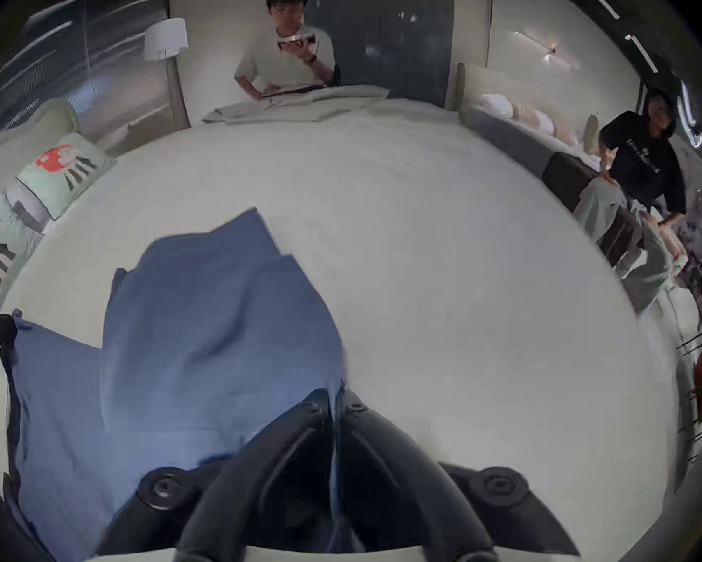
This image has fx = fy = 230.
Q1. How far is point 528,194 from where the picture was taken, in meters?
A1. Roughly 0.314 meters

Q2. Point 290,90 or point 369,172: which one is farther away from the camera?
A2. Point 290,90

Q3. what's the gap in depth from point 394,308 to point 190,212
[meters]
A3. Roughly 0.081 meters

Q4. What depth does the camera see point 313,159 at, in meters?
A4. Roughly 0.333 meters

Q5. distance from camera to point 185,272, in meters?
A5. Roughly 0.161 meters

